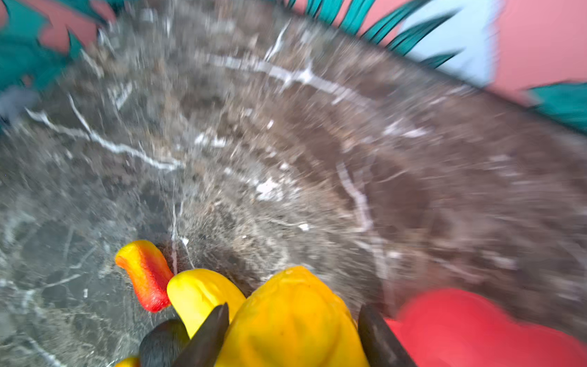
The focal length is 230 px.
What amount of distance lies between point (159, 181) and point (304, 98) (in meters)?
0.222

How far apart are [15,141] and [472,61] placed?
645 millimetres

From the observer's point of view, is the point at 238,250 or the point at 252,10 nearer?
the point at 238,250

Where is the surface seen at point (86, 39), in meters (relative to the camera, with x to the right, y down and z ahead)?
(-0.364, -0.237, 0.407)

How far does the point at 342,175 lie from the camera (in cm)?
28.9

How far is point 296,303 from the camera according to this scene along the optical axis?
8.1 centimetres

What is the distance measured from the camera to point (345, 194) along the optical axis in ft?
0.923

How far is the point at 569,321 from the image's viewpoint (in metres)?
0.228

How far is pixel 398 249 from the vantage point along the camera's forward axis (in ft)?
0.848

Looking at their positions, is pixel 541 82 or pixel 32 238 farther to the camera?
pixel 32 238

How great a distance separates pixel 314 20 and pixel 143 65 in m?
0.282

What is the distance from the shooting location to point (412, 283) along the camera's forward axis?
9.74 inches

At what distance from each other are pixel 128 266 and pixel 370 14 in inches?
16.35

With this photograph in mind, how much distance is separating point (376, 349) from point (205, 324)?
55 millimetres

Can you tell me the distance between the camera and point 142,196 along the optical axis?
0.304 metres

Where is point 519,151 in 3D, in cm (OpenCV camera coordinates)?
(26.9, -3.6, 28.1)

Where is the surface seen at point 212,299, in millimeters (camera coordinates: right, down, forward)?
(-74, 99, 216)

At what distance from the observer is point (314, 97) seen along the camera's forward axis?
0.327 m

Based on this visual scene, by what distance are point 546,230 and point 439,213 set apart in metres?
0.107

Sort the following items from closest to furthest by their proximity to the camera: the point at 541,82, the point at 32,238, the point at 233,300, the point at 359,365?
the point at 359,365
the point at 233,300
the point at 541,82
the point at 32,238

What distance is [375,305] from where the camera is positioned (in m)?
0.244

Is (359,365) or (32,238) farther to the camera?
(32,238)

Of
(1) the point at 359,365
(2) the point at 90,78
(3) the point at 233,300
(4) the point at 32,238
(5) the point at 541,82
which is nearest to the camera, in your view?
(1) the point at 359,365
